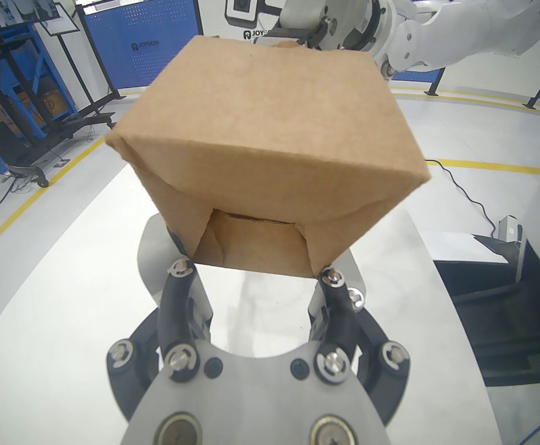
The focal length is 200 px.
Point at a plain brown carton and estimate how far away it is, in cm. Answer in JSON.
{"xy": [268, 156], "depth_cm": 4.7}
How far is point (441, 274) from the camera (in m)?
0.537
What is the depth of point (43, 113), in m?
1.786
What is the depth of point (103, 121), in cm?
202.5
